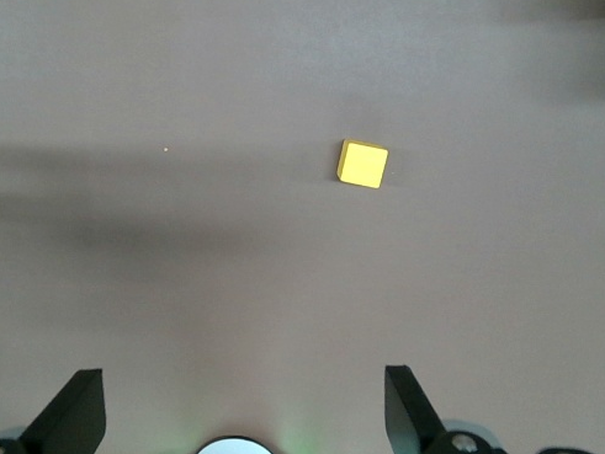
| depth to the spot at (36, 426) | 0.114 m |
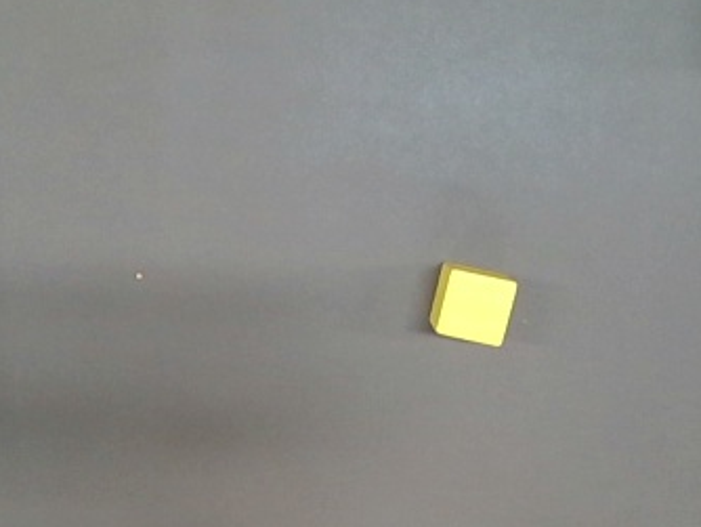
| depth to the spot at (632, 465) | 0.661 m |
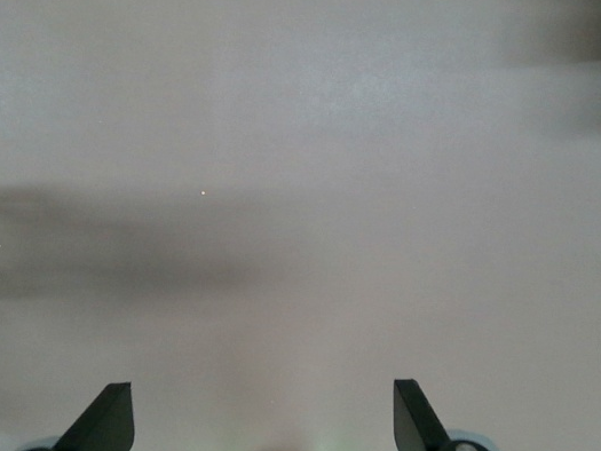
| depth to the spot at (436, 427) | 0.118 m |
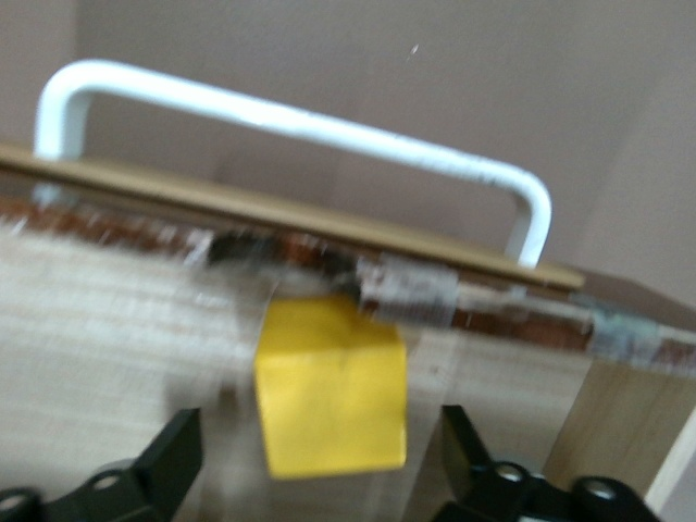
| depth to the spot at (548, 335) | 0.114 m |
